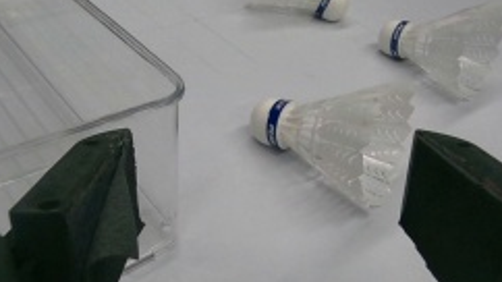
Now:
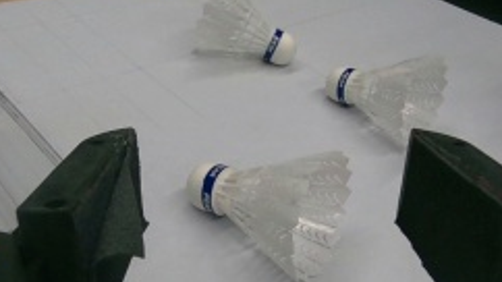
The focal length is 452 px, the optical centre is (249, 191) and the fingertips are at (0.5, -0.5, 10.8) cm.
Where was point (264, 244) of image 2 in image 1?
[327, 176]
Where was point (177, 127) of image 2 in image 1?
[235, 72]
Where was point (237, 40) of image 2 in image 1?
out of view
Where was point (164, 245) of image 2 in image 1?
[230, 173]
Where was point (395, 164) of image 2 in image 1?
[447, 116]
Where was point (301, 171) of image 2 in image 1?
[363, 106]
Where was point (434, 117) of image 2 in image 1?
[488, 70]
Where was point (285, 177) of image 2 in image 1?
[346, 113]
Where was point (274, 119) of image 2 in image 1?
[329, 69]
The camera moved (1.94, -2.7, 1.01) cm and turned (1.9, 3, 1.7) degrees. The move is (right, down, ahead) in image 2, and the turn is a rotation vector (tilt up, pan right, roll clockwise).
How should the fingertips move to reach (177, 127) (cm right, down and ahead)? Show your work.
Match in image 1: (235, 72)
Lens distortion: small
With the camera's turn undone = (235, 72) rotated by (-1.9, -3, -1.7) degrees = (208, 88)
Shift in y = 88 − 127 = -39 px
Pixels from centre = 88 − 191 = -103 px
Depth = (focal length × move down − pixels from centre × move ahead) ÷ shift = (452 × (-2.7) − (-103) × 1.01) ÷ (-39) = (-1220.4 − (-104.03)) ÷ (-39) = -1116.37 ÷ (-39) = 28.6 cm
Right of the camera = (x − centre x) × depth ÷ focal length = (177 − 249) × 28.6 ÷ 452 = -4.6 cm
Down from the camera = (y − centre y) × depth ÷ focal length = (127 − 191) × 28.6 ÷ 452 = -4.0 cm
Offset = (right, down, depth) − fingertips = (-4.6, -4.0, 28.6) − (0.5, -0.5, 10.8) = (-5.1, -3.5, 17.8) cm
Between the fingers? no
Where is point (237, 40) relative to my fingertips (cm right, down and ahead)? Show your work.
Match in image 1: out of view, so can't triangulate
Estimated depth ≈ 34.9 cm
Right of the camera = (x − centre x) × depth ÷ focal length = (237 − 249) × 34.9 ÷ 452 = -0.9 cm
Down from the camera = (y − centre y) × depth ÷ focal length = (40 − 191) × 34.9 ÷ 452 = -11.7 cm
Offset = (right, down, depth) − fingertips = (-0.9, -11.7, 34.9) − (0.5, -0.5, 10.8) = (-1.4, -11.2, 24.1) cm
Between the fingers? no
